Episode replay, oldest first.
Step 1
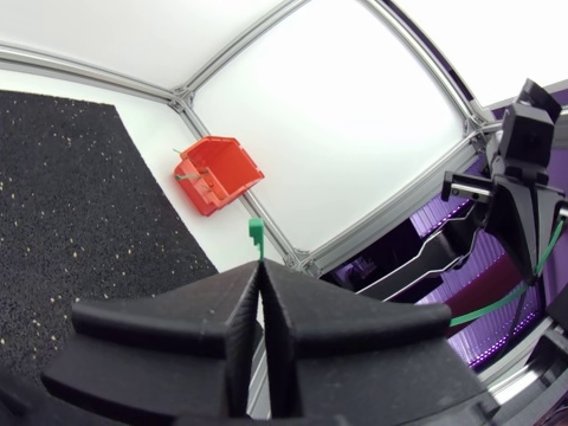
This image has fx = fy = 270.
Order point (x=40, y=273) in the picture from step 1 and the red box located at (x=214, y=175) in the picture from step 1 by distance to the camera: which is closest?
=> Point (x=40, y=273) in the picture from step 1 sits closer.
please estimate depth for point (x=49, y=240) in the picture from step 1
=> Close to 0.222 metres.
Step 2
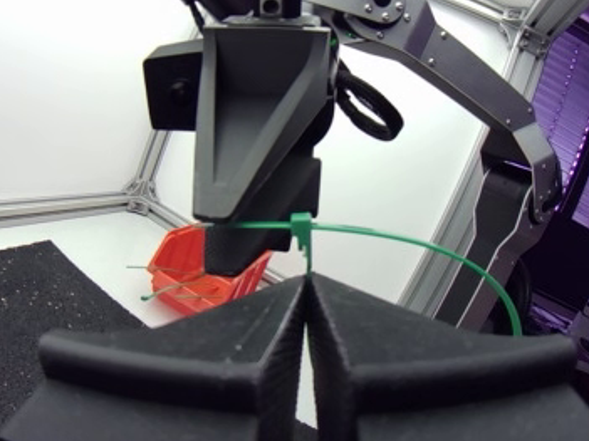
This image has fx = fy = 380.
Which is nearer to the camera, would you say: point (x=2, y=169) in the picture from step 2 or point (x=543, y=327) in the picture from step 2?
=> Pretty sure it's point (x=2, y=169) in the picture from step 2.
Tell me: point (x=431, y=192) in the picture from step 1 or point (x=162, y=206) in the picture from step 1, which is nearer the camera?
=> Point (x=162, y=206) in the picture from step 1 is the nearer one.
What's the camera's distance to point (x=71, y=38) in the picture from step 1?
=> About 0.334 metres from the camera.
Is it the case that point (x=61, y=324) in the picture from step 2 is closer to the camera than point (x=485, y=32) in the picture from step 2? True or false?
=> true
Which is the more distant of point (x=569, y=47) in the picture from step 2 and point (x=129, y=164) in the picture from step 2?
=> Point (x=569, y=47) in the picture from step 2 is further away.
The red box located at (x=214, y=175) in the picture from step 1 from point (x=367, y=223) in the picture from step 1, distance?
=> Close to 0.475 metres.
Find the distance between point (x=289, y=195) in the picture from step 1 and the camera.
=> That's 0.854 metres.
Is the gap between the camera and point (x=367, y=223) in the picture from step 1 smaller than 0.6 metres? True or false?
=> false
